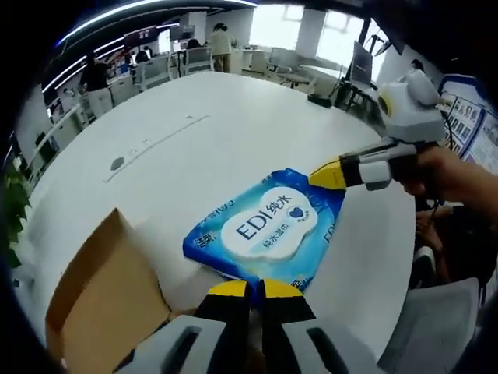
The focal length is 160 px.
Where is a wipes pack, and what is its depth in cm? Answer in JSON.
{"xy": [268, 230], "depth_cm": 15.6}
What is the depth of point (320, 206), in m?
0.179
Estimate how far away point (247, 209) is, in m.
0.172
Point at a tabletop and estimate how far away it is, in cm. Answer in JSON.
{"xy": [233, 140], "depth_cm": 30.8}
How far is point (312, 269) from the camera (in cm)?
13.6
